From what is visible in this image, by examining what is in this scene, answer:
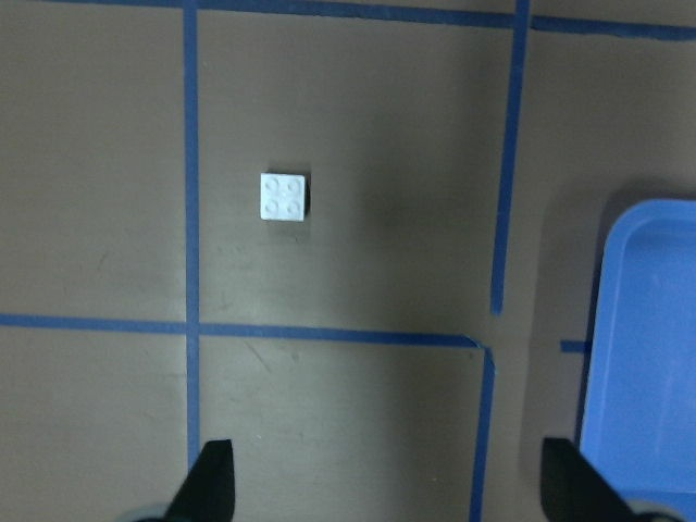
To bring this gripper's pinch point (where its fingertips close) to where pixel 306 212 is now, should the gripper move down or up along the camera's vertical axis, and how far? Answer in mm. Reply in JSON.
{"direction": "up", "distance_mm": 97}

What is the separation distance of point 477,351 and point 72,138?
1.172ft

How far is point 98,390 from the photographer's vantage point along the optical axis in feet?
1.35

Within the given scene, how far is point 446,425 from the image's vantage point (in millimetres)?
421

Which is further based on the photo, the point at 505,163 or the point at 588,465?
the point at 505,163

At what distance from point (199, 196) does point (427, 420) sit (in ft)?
0.85

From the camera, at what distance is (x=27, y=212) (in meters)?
0.39

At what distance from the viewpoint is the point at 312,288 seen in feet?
1.32

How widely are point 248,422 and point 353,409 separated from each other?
0.289 ft

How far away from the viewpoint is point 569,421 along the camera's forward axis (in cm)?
42.0

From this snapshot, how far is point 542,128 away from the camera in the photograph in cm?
38.3

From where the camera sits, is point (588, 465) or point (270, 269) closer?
point (588, 465)

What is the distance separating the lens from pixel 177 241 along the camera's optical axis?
39.5 cm

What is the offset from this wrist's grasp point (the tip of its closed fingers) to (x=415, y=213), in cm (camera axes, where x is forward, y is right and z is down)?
(23.3, 3.8, -9.6)

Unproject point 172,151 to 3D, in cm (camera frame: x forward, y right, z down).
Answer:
(38.4, -13.6, -8.5)

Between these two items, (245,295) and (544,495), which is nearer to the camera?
(544,495)

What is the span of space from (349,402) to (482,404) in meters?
0.11

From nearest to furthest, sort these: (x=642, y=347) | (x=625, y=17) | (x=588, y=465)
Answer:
(x=588, y=465) → (x=625, y=17) → (x=642, y=347)

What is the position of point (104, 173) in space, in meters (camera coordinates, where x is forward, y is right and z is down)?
(0.386, -0.188, -0.069)

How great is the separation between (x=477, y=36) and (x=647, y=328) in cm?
26.6

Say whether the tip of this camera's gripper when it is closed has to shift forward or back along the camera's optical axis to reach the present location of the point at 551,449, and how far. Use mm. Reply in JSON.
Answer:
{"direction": "back", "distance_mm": 22}

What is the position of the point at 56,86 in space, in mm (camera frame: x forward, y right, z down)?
(376, -220, -132)

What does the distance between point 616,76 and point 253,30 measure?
0.27m

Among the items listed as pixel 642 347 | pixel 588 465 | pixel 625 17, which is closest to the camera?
pixel 588 465

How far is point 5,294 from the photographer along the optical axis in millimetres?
400

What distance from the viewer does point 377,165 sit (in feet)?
1.27

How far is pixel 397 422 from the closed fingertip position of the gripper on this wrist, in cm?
27.2
